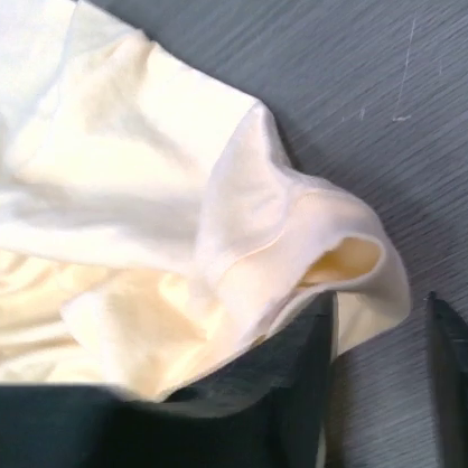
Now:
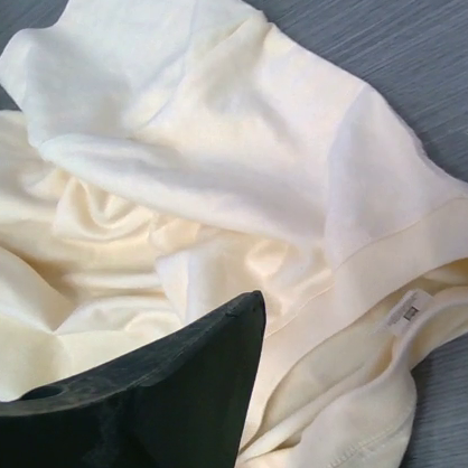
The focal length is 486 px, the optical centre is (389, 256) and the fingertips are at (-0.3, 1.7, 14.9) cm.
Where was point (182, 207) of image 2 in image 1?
[63, 250]
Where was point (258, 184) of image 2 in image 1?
[145, 213]
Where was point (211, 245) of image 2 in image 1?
[114, 281]
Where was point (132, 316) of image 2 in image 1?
[51, 368]
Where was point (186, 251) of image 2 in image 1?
[89, 292]
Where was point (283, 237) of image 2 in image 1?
[168, 267]
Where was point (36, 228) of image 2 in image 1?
out of view
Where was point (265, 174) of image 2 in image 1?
[155, 201]
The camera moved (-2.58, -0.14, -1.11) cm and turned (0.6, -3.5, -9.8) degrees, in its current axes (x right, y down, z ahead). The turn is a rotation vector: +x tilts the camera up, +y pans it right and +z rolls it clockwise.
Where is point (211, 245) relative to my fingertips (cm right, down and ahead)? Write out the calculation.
Same point in image 1: (114, 281)
Lens distortion: small
Corrected for the turn = (114, 281) rotated by (-0.6, 3.5, 9.8) degrees = (151, 242)
Parallax in x = 151 - 211 = -60 px
Pixels from centre = 151 - 389 = -238 px
Depth = (focal length * move right - pixels from centre * move ahead) / parallax = (486 * (-2.58) - (-238) * (-1.11)) / (-60) = (-1253.88 - 264.18) / (-60) = -1518.06 / (-60) = 25.3 cm
Right of the camera = (x - centre x) * depth / focal length = (211 - 389) * 25.3 / 486 = -9.3 cm
Down from the camera = (y - centre y) * depth / focal length = (245 - 256) * 25.3 / 486 = -0.6 cm
From the fingertips = (right, down, depth) - fingertips = (-9.3, -0.6, 25.3) - (-0.3, 1.7, 14.9) = (-9.0, -2.3, 10.4) cm
Between the fingers? no
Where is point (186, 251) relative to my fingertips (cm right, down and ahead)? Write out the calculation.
Same point in image 1: (89, 292)
Lens distortion: small
Corrected for the turn = (89, 292) rotated by (-0.6, 3.5, 9.8) degrees = (126, 248)
Parallax in x = 126 - 186 = -60 px
Pixels from centre = 126 - 389 = -263 px
Depth = (focal length * move right - pixels from centre * move ahead) / parallax = (486 * (-2.58) - (-263) * (-1.11)) / (-60) = (-1253.88 - 291.93) / (-60) = -1545.81 / (-60) = 25.8 cm
Right of the camera = (x - centre x) * depth / focal length = (186 - 389) * 25.8 / 486 = -10.8 cm
Down from the camera = (y - centre y) * depth / focal length = (251 - 256) * 25.8 / 486 = -0.3 cm
From the fingertips = (right, down, depth) - fingertips = (-10.8, -0.3, 25.8) - (-0.3, 1.7, 14.9) = (-10.5, -2.0, 10.9) cm
Between the fingers? no
